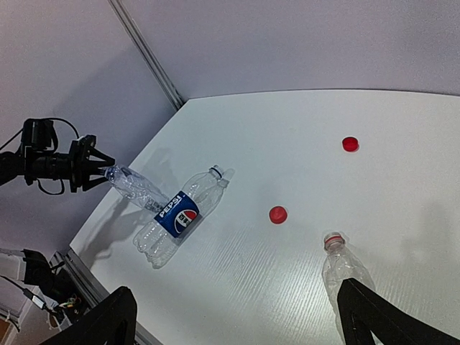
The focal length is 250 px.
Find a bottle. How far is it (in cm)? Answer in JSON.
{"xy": [159, 240], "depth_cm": 48.9}
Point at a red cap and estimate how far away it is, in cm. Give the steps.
Position in the image: (278, 215)
Opposite edges: (271, 221), (284, 208)
Apparent span = √((284 − 271)² + (221 − 208)²) = 18 px
True span ≈ 3.2 cm
Depth = focal length × true span / apparent span = 250 × 3.2 / 18 = 44.4 cm
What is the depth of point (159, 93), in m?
0.908
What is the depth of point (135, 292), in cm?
43.8
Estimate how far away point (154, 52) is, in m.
0.854
